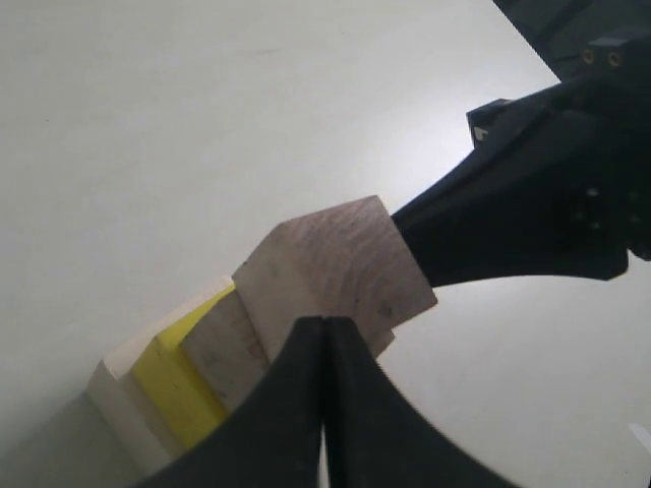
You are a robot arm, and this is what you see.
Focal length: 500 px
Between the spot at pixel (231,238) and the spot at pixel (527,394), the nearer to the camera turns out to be the spot at pixel (231,238).
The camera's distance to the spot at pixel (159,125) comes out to 40 cm.
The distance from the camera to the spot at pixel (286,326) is 14 cm.
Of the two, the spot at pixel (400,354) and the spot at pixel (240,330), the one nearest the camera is the spot at pixel (240,330).
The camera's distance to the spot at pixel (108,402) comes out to 26 cm.
